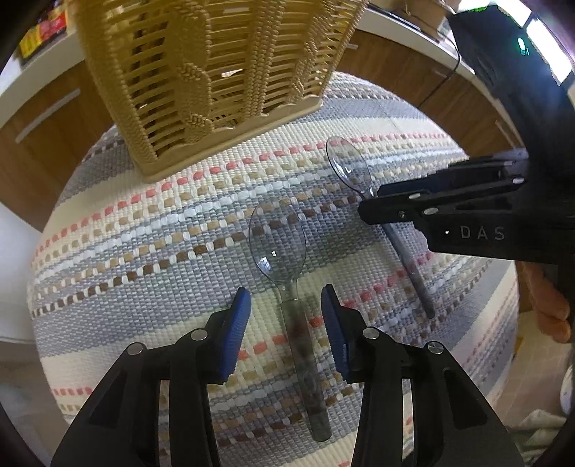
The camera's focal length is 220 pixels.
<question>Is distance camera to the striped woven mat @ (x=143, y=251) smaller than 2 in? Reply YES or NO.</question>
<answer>NO.</answer>
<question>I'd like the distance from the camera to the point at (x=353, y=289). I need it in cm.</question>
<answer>Maybe 14.2 cm.</answer>
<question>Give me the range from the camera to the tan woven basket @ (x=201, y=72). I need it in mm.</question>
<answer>Depth: 86 mm.</answer>
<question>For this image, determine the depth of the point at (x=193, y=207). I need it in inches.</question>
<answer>Around 5.5 in.</answer>
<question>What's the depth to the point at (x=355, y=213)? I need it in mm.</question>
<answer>Close to 162 mm.</answer>
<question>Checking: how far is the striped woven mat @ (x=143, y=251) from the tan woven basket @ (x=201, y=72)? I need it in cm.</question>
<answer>Around 11.5 cm, point to point.</answer>
